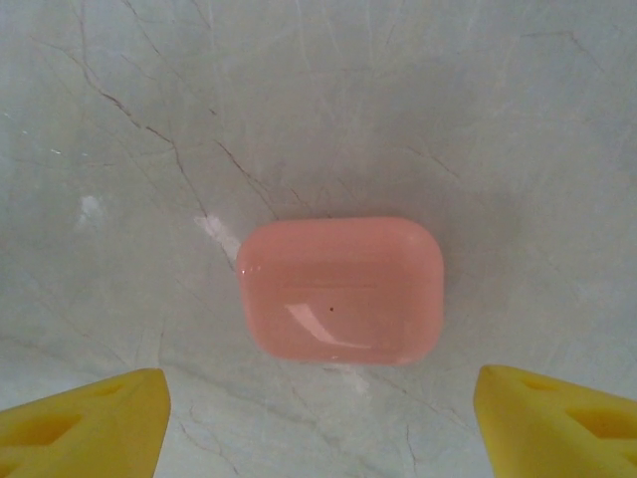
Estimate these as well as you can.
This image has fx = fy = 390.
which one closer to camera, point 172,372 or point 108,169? point 108,169
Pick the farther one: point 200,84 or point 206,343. point 206,343
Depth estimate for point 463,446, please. 13.8 centimeters
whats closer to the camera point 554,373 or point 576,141 point 576,141
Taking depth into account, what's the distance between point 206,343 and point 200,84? 9.1 centimeters
